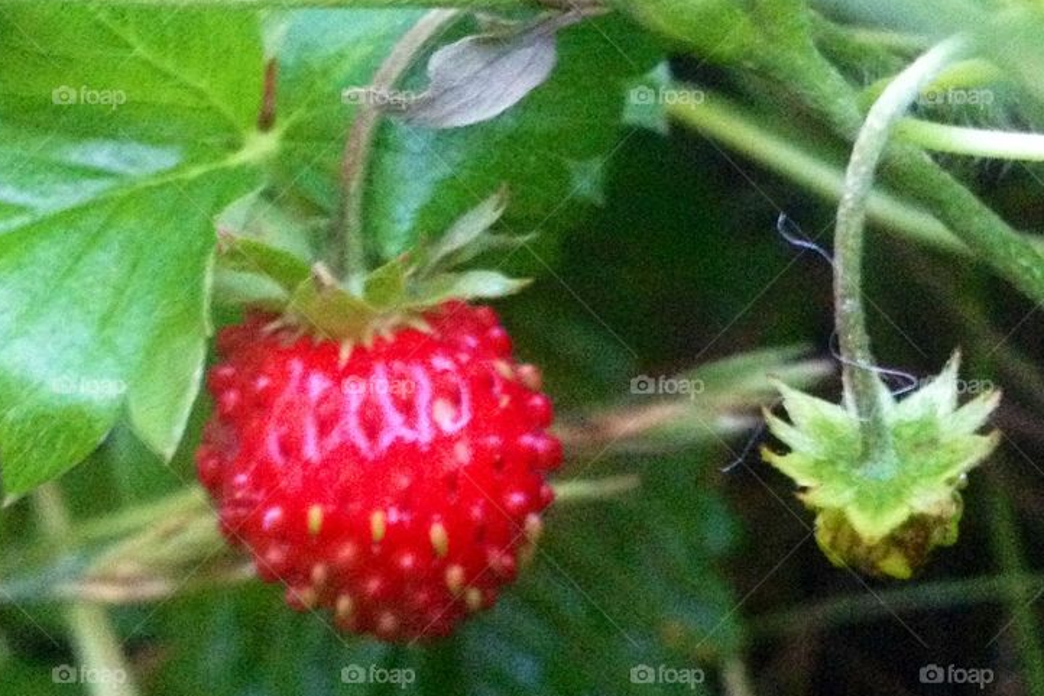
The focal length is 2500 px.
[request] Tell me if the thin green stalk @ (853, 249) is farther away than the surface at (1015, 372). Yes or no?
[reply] no
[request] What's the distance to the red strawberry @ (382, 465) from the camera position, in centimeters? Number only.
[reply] 9.6
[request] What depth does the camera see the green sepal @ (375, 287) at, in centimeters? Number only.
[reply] 9.7
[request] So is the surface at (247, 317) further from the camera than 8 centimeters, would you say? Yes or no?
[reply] yes
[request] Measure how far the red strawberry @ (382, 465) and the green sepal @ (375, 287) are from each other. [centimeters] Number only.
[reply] 0.7
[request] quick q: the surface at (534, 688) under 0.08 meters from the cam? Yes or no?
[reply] no
